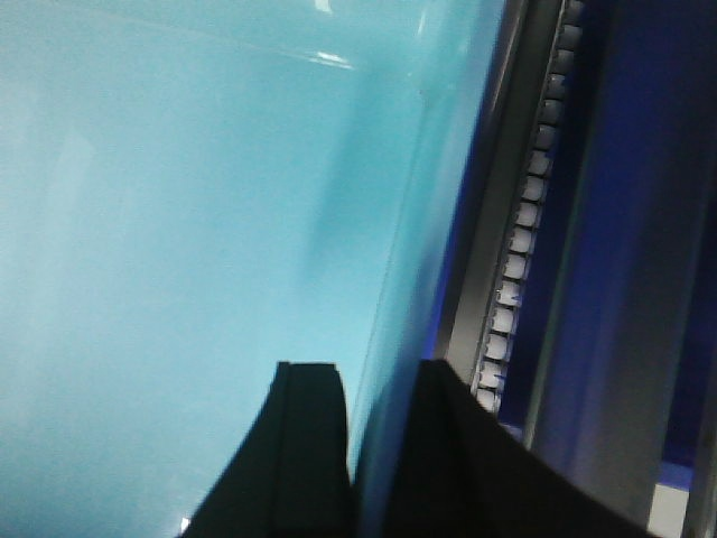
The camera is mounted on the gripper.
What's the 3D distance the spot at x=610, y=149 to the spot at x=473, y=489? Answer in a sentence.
That's roughly 6.3 inches.
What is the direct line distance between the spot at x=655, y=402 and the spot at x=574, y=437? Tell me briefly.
About 1.1 inches.
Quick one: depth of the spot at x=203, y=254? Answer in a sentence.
The depth is 7.8 inches.
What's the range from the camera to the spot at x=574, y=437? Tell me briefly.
Maybe 7.1 inches.
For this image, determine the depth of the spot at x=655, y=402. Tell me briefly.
Maybe 7.1 inches.
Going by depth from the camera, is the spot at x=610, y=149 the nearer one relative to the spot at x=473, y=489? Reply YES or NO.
NO.
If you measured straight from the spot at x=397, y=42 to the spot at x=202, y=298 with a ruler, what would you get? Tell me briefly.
Around 4.6 inches, point to point.
